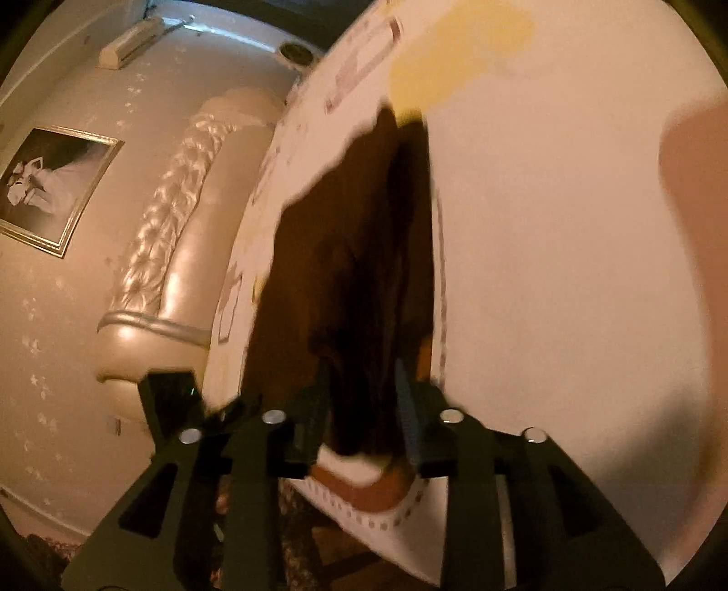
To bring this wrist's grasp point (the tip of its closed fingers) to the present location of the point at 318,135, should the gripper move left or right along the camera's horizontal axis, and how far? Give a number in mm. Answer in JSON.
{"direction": "left", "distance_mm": 97}

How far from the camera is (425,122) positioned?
0.210 meters

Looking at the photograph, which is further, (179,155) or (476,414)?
(179,155)

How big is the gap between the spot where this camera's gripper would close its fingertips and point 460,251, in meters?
0.083

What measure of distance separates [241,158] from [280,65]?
158.9cm

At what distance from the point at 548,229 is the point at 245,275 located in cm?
73.8

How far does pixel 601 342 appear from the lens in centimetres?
7.6

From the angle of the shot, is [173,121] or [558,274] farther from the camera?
[173,121]

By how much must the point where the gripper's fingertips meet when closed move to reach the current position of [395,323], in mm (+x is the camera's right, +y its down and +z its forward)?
(18, -18, 42)

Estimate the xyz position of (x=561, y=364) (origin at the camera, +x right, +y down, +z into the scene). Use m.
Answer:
(0.079, 0.028, 0.089)

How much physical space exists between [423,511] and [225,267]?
1.225 m

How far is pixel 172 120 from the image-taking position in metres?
1.372

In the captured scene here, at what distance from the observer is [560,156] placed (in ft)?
0.339

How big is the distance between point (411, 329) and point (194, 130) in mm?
1881

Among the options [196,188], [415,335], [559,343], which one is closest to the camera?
[559,343]

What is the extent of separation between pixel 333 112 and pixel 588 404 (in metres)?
0.597

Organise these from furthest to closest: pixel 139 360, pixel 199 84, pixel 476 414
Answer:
pixel 199 84 > pixel 139 360 > pixel 476 414

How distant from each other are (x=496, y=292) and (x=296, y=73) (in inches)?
112.86

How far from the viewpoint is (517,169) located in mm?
126

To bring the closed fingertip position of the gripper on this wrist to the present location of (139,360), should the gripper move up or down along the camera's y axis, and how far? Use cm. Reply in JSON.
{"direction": "down", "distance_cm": 24.0}

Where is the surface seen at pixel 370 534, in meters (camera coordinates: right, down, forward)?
(0.005, 0.161, 0.136)

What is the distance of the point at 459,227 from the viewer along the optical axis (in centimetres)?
15.5

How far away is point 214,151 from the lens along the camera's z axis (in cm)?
127.9

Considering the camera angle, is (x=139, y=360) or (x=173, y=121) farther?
(x=173, y=121)

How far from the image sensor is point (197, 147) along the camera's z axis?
1.263 metres

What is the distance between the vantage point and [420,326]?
0.158 metres

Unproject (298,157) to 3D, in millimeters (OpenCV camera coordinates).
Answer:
(-159, -331, 609)
